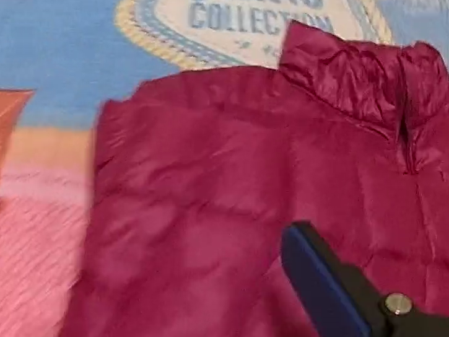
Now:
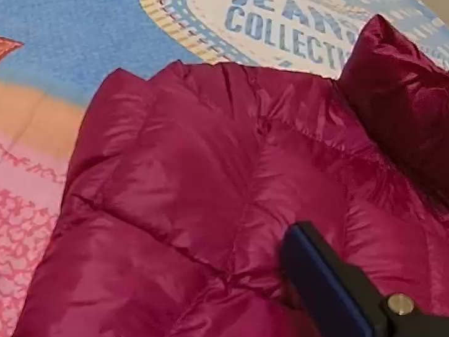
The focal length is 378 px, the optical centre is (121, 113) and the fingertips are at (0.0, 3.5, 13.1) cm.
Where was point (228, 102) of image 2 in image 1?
[189, 104]
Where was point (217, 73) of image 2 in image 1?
[179, 82]
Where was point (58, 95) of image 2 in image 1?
[71, 126]
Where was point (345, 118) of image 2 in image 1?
[285, 95]
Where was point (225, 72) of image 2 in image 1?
[185, 80]
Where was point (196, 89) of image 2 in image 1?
[164, 99]
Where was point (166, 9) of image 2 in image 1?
[139, 24]
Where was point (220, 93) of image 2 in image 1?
[182, 99]
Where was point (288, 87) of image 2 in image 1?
[236, 79]
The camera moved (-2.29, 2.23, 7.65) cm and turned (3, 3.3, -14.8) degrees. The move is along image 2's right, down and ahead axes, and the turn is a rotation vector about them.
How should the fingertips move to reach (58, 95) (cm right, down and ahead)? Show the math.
In image 1: (71, 126)
Lens distortion: small
Corrected for the turn = (71, 126) rotated by (-3, -3.3, 14.8) degrees = (44, 130)
Disparity in y = 130 − 95 = 35 px
Pixels from centre = 130 − 113 = 17 px
Depth = (focal length × move down − pixels from centre × move ahead) / disparity = (378 × 2.23 − 17 × 7.65) / 35 = (842.94 − 130.05) / 35 = 712.89 / 35 = 20.4 cm
Right of the camera = (x − centre x) × depth / focal length = (58 − 121) × 20.4 / 378 = -3.4 cm
Down from the camera = (y − centre y) × depth / focal length = (95 − 113) × 20.4 / 378 = -1.0 cm
Offset = (right, down, depth) − fingertips = (-3.4, -1.0, 20.4) − (0.0, 3.5, 13.1) = (-3.4, -4.5, 7.3) cm
If I closed now, would that point be between the fingertips? no
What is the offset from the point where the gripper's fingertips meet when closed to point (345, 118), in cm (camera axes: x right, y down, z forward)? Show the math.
In image 1: (285, 95)
Lens distortion: too large to triangulate
Depth by eye ≈ 18.9 cm
Right of the camera ≈ 12.8 cm
Down from the camera ≈ 0.3 cm
Offset = (right, down, depth) − fingertips = (12.8, 0.3, 18.9) − (0.0, 3.5, 13.1) = (12.8, -3.2, 5.8) cm
If I closed now, would that point be between the fingertips? no
